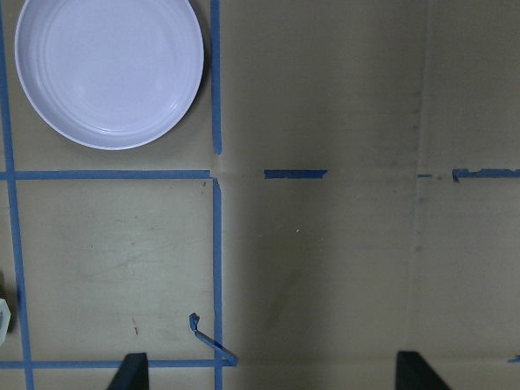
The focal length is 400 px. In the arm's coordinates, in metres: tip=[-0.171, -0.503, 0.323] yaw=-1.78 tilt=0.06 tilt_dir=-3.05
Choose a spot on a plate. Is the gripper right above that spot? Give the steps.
Plate: pixel (110, 69)
Going straight down, the gripper lands at: (249, 215)
Offset right in the picture ≈ -0.154 m
Offset up in the picture ≈ 0.168 m
Picture right, in the arm's axes = (cos(yaw), sin(yaw)) = (cos(-1.78), sin(-1.78)) = (-0.208, -0.978)
Picture up, in the arm's axes = (-sin(yaw), cos(yaw)) = (0.978, -0.208)
Move = offset right * picture right + offset up * picture up = -0.154 * (-0.208, -0.978) + 0.168 * (0.978, -0.208) = (0.196, 0.116) m
Target = tip + move = (-0.171, -0.503) + (0.196, 0.116) = (0.025, -0.387) m
Length of the move = sqrt(0.196^2 + 0.116^2) = 0.228 m
Lined up (within 0.02 m)? 0.228 >= 0.02, so no
